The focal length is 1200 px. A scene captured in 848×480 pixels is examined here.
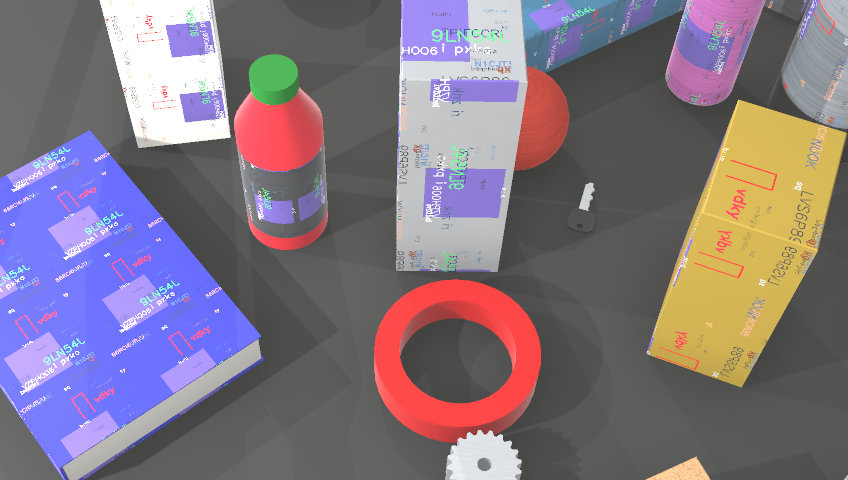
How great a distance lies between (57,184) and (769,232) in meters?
0.477

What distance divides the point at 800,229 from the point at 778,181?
0.111 feet

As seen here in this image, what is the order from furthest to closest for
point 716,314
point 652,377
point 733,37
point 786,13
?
point 786,13
point 733,37
point 652,377
point 716,314

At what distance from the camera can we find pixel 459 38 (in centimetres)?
69.3

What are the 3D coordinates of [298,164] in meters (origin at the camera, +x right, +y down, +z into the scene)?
(-0.081, -0.048, 0.772)

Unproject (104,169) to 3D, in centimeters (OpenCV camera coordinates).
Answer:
(-22.4, -4.9, 84.2)

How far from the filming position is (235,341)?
2.525 feet

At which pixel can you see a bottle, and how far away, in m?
(281,156), 0.759 m

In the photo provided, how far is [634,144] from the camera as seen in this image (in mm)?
912

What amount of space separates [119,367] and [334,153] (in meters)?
0.238

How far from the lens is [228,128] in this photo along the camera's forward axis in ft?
2.927

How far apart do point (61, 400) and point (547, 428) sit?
307mm

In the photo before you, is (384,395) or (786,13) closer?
(384,395)

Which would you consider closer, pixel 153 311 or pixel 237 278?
pixel 153 311

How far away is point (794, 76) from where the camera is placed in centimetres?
87.7

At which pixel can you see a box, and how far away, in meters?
[748,242], 0.678 meters

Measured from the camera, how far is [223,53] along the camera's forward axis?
3.114 feet

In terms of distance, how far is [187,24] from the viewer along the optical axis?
31.40 inches

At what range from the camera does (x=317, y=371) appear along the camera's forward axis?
796 millimetres
